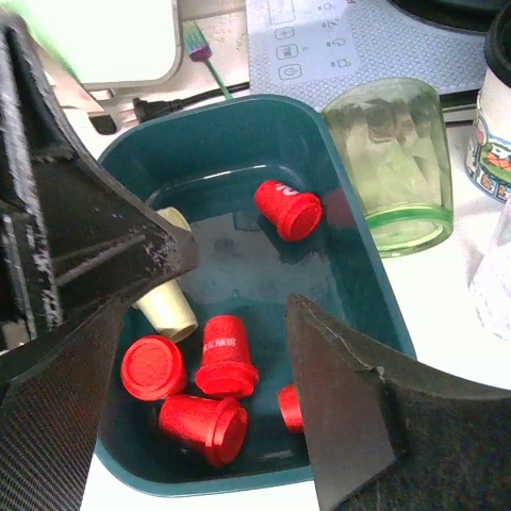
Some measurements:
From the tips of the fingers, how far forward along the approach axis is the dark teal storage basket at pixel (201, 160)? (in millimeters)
192 mm.
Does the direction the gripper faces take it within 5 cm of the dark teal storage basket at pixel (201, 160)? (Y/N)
N.
